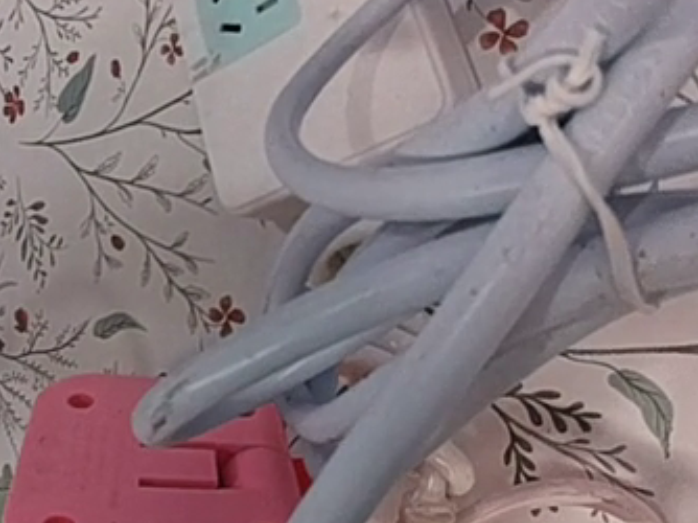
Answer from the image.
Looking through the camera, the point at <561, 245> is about 2.6 in away.
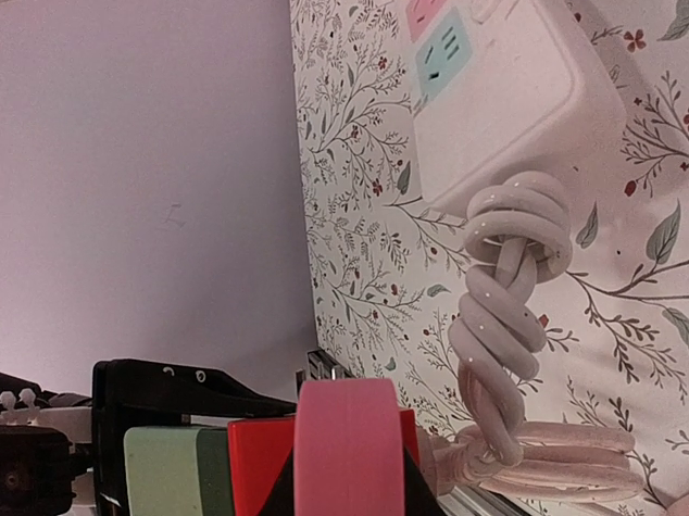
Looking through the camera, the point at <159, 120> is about 20.4 in away.
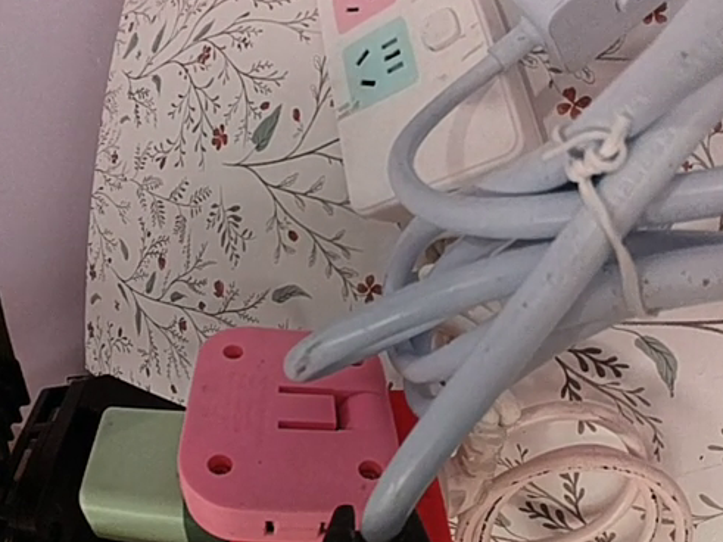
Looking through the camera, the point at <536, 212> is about 2.9 in away.
